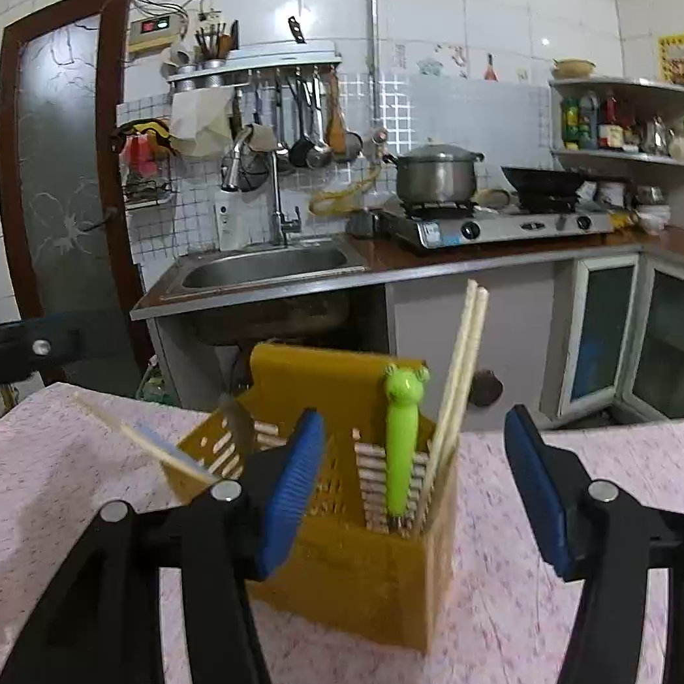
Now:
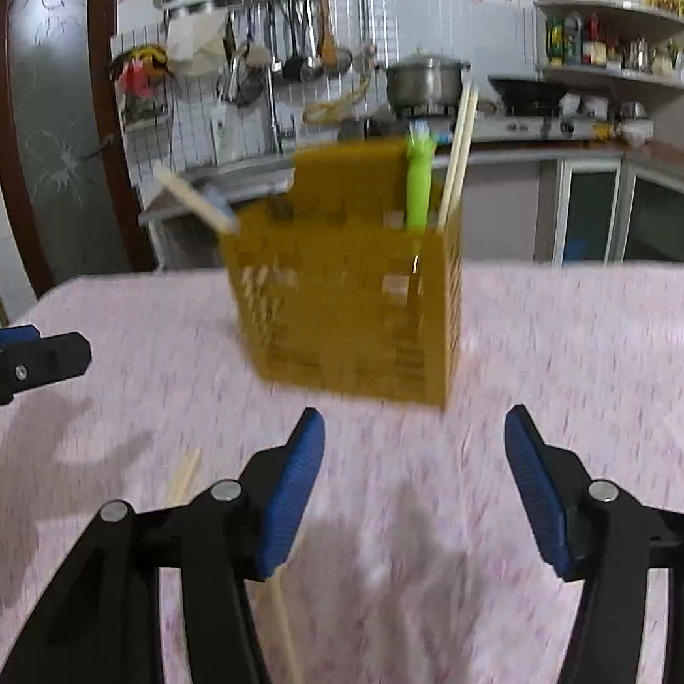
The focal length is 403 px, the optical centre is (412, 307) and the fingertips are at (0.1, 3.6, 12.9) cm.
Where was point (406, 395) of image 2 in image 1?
[383, 638]
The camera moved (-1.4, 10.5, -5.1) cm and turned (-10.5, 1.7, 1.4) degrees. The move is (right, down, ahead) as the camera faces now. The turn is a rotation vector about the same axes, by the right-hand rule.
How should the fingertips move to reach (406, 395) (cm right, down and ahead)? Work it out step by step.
Same point in image 1: (383, 638)
Lens distortion: too large to triangulate
Estimated depth ~ 26.3 cm
Right of the camera = (x - centre x) * depth / focal length = (406 - 412) * 26.3 / 403 = -0.4 cm
Down from the camera = (y - centre y) * depth / focal length = (395 - 307) * 26.3 / 403 = 5.7 cm
Offset = (right, down, depth) - fingertips = (-0.4, 5.7, 26.3) - (0.1, 3.6, 12.9) = (-0.5, 2.1, 13.4) cm
Between the fingers? no
